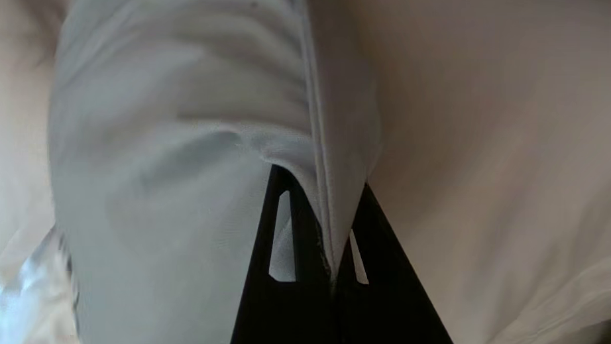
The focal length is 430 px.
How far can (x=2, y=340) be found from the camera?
891mm

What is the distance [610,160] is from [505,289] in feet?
0.311

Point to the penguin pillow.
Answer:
(177, 130)

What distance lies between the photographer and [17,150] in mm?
740

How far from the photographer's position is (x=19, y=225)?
0.774m

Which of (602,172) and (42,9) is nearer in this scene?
(602,172)

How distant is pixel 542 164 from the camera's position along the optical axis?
250mm

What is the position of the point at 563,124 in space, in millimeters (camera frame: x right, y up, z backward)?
(145, 27, -246)

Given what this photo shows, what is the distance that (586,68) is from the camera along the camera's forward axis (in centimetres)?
24.3

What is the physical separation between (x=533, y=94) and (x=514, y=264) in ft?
0.334

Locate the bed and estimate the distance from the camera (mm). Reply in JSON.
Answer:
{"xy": [522, 130], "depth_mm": 248}

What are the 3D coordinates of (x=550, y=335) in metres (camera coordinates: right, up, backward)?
(0.182, -0.122, -0.324)

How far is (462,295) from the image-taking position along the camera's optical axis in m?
0.268

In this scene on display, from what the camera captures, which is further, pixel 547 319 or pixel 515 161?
pixel 547 319

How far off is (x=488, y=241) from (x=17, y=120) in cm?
81.0

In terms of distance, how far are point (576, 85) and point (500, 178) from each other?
0.215ft

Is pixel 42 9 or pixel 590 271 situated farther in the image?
pixel 42 9

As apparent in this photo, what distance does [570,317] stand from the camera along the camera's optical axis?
1.024 ft

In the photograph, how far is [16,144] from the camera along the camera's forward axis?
74.0 centimetres
